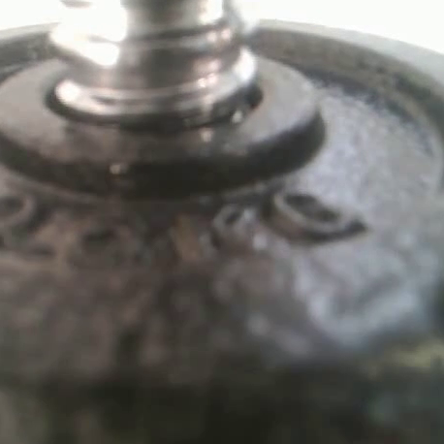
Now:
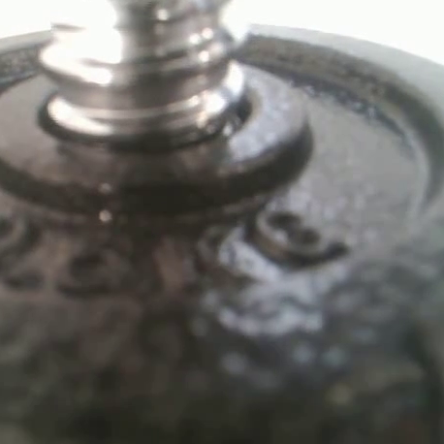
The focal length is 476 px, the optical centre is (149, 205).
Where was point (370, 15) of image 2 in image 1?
out of view
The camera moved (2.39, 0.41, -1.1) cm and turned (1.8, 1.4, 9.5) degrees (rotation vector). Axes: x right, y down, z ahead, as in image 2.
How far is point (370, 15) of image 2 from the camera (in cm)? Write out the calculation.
Match in image 1: out of view, so can't triangulate
Depth ≈ 20.9 cm
